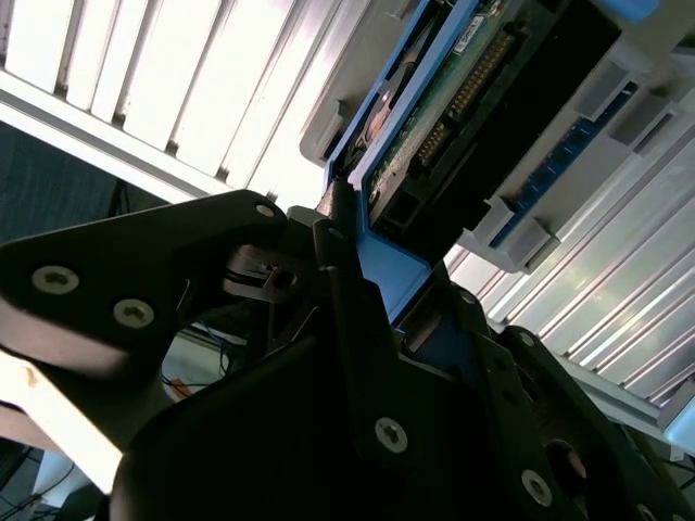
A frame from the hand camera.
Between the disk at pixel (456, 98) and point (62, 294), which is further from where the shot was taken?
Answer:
The disk at pixel (456, 98) lies farther out.
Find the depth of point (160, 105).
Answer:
It's about 29.7 cm away.
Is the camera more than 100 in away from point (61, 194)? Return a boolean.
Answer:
false
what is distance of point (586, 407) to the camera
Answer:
About 10.1 cm.
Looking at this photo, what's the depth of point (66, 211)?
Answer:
Around 122.0 cm.
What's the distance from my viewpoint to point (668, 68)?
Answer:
It's roughly 27.3 cm from the lens.
